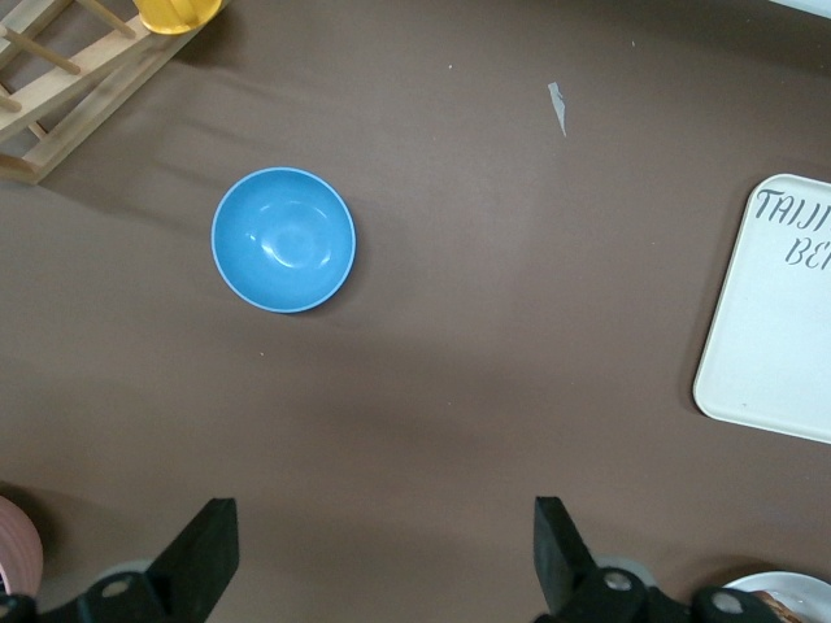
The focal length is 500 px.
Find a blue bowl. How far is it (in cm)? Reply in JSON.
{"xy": [283, 230], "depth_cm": 50.5}
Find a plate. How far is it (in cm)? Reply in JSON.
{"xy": [803, 593], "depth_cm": 55.4}
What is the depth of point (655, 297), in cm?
53.4
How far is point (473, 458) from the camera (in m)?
0.554
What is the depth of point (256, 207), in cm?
48.8
